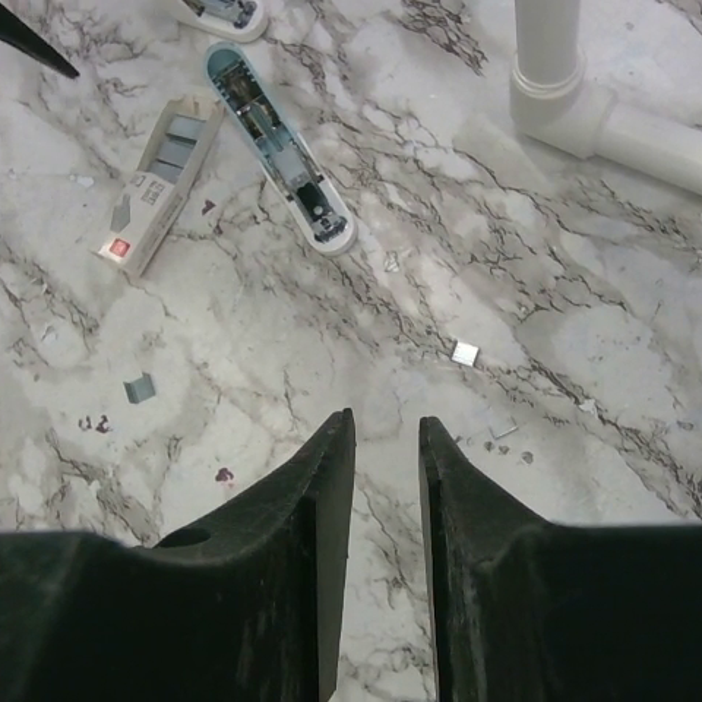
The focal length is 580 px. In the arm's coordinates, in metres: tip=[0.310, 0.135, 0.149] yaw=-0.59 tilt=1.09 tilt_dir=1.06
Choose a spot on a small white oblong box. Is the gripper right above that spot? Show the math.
Small white oblong box: at (149, 204)
Going straight down, the gripper lands at: (440, 454)
Offset right in the image ~ -0.155 m
Offset up in the image ~ 0.137 m
Image right, in the arm's axes = (cos(yaw), sin(yaw)) = (cos(-0.59), sin(-0.59)) = (0.831, -0.556)
Image up, in the arm's axes = (-sin(yaw), cos(yaw)) = (0.556, 0.831)
Move = offset right * image right + offset up * image up = -0.155 * (0.831, -0.556) + 0.137 * (0.556, 0.831) = (-0.053, 0.200) m
Target = tip + move = (0.310, 0.135) + (-0.053, 0.200) = (0.257, 0.335) m
Length of the move = sqrt((-0.053)**2 + 0.200**2) = 0.207 m
Lined up (within 0.02 m)? 0.207 >= 0.02, so no
